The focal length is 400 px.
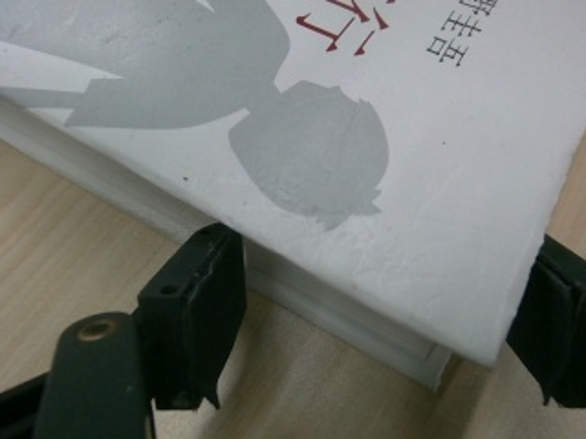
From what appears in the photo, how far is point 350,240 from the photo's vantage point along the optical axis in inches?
2.89

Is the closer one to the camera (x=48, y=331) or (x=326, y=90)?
(x=326, y=90)

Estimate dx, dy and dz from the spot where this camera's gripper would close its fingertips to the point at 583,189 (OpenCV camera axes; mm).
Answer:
(74, -17, 7)

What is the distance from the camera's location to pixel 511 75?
0.274 ft

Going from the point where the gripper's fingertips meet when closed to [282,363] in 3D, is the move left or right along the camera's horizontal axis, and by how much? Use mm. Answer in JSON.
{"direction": "left", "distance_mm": 22}

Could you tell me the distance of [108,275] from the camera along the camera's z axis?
0.121 metres

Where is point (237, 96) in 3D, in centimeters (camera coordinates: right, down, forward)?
(-1.2, -2.8, 9.0)

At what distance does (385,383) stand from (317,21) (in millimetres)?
93

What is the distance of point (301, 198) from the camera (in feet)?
0.256

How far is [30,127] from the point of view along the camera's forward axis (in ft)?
0.437

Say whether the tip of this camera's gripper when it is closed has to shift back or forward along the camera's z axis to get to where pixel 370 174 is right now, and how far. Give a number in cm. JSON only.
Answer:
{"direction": "back", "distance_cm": 3.4}

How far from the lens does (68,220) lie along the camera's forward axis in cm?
12.9

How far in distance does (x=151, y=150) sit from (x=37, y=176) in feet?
0.241

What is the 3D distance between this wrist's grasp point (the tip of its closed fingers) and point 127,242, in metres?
0.070

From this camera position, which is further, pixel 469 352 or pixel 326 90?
pixel 326 90

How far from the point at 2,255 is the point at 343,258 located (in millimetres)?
110

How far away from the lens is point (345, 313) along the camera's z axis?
0.334 feet

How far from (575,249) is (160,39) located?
0.128 m

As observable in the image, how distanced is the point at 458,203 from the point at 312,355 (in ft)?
0.191

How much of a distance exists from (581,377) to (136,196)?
115 millimetres

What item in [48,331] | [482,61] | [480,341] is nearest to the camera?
[480,341]

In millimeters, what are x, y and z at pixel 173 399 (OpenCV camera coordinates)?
(-20, 31, 69)

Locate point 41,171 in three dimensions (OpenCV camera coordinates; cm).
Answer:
(-8.2, -1.6, 13.7)

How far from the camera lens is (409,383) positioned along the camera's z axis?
102 mm

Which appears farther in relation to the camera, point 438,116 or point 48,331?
point 48,331

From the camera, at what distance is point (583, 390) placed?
0.064 meters

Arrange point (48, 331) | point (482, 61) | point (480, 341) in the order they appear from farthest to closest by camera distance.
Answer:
1. point (48, 331)
2. point (482, 61)
3. point (480, 341)
